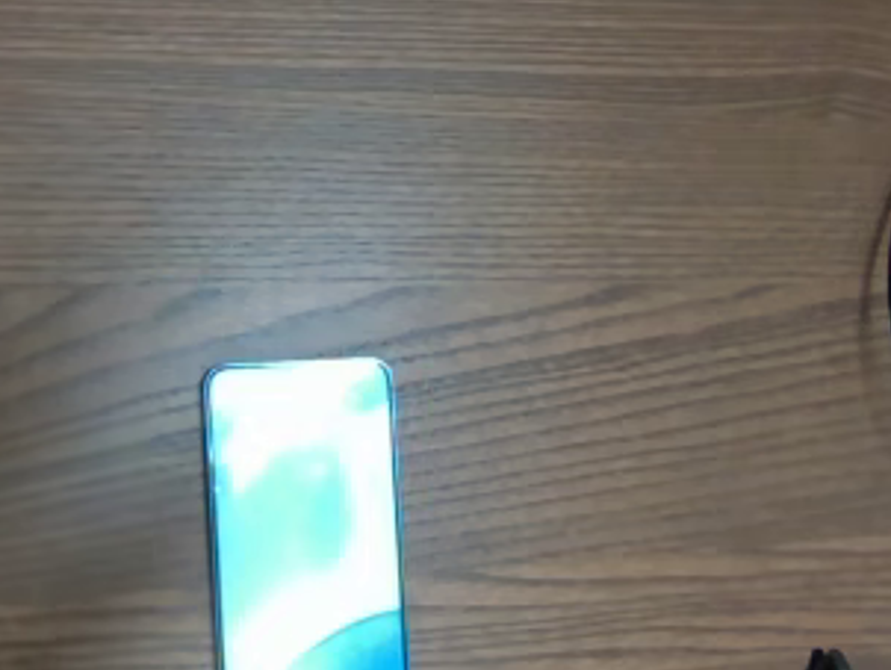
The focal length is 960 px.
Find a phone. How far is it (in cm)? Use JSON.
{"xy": [302, 429], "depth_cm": 37.9}
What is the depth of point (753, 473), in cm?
43.4
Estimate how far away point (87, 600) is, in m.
0.367
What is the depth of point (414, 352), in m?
0.401
